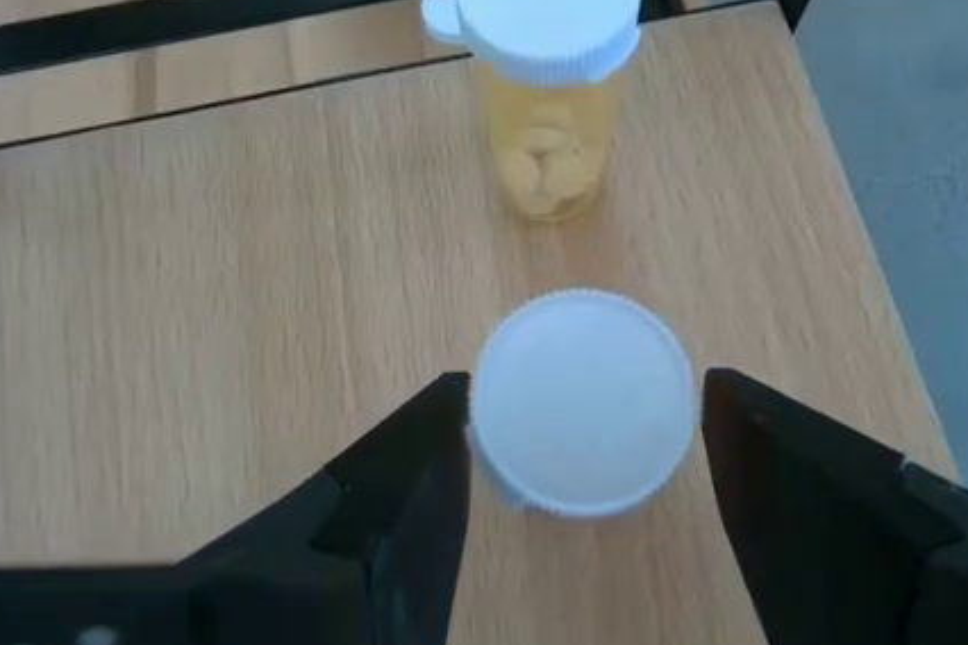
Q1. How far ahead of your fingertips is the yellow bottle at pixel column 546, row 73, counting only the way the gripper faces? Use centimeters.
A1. 1.5

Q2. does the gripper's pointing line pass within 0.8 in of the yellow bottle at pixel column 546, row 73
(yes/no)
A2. no

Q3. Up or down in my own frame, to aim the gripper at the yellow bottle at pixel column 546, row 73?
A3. up

